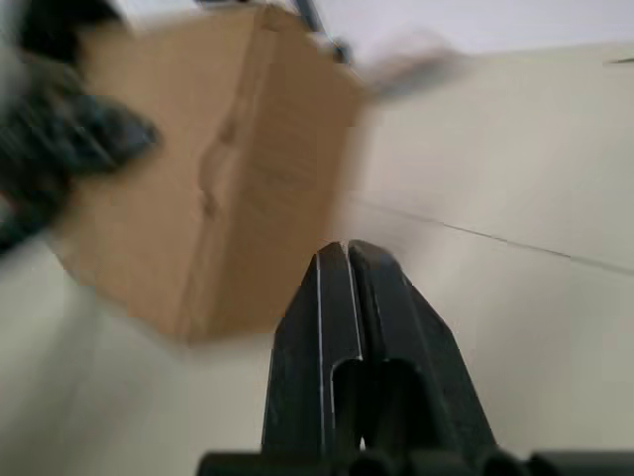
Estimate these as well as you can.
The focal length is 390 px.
Estimate the true distance between the spot at 229,156 and the spot at 300,66.
roughly 3.6 cm
Between the spot at 143,306 and the spot at 45,221, how far is it?
About 8.0 cm, straight-line.
How far does the camera sit from the spot at 195,208?
I'd say 10.7 cm.
What depth does the camera see the spot at 327,322 at?
The camera is 6.5 cm from the spot at 327,322.
Check whether the distance from the camera to the spot at 45,221 is below 10 cm.
No.
How far away does the spot at 300,66 sit from the point where this was shot?
Maybe 11.4 cm.
Judging from the image, how far is the spot at 195,208 from the spot at 277,19?
approx 5.6 cm
